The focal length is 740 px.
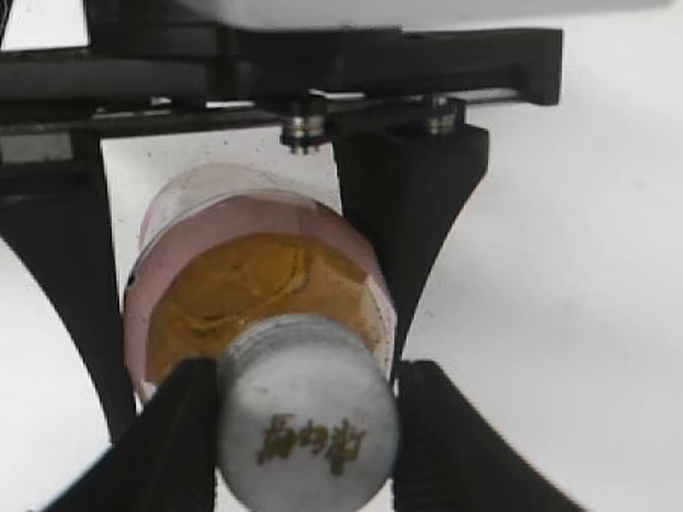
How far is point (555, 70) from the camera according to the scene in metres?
0.18

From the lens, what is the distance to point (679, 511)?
1.259 ft

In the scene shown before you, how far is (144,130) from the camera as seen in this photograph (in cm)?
15.6

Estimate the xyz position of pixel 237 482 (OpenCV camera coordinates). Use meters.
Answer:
(-0.015, 0.032, 0.106)

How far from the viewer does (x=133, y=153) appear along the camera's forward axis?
30.8cm

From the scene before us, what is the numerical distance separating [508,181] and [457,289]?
0.178 feet

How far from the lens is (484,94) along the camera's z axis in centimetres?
17.9

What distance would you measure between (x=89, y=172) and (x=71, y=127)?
11mm

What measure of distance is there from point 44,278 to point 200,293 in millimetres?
30

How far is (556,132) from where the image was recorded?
0.34m

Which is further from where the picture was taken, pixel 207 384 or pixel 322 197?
pixel 322 197

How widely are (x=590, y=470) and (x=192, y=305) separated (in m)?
0.29

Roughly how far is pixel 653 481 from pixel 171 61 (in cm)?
34.3

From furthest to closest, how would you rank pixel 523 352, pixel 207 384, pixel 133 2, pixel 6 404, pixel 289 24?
pixel 523 352, pixel 6 404, pixel 133 2, pixel 207 384, pixel 289 24

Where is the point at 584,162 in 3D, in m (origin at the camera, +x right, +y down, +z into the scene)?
(0.111, -0.043, 0.347)

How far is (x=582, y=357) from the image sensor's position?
36.1 centimetres

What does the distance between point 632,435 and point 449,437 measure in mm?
316

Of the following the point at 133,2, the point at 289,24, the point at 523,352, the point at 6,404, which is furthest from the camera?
the point at 523,352

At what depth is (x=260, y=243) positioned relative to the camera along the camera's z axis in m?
0.14

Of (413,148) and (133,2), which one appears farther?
(413,148)

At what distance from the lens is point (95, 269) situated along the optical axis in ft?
0.48

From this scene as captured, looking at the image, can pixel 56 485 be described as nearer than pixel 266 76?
No

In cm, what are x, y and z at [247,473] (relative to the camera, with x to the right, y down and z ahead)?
(-1.3, 3.1, 10.5)
